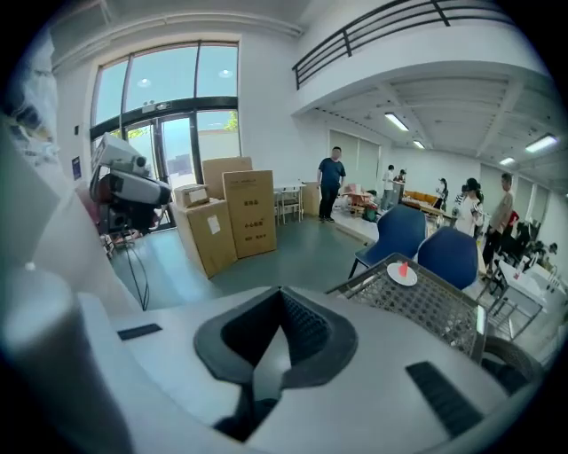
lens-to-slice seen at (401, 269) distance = 0.5 m.
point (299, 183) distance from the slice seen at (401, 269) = 2.7 m.
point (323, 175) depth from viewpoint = 2.8 m.
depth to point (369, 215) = 3.4 m.
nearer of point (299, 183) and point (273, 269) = Point (273, 269).
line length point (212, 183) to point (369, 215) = 3.8 m.
